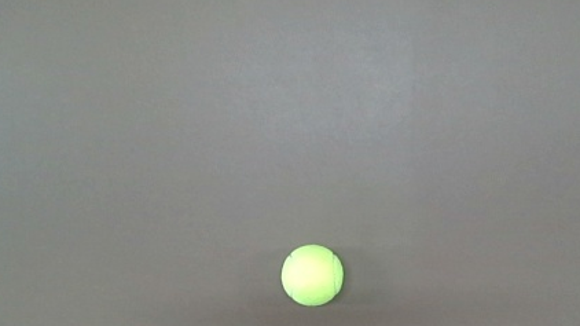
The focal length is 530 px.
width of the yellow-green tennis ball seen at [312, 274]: 6.4 cm
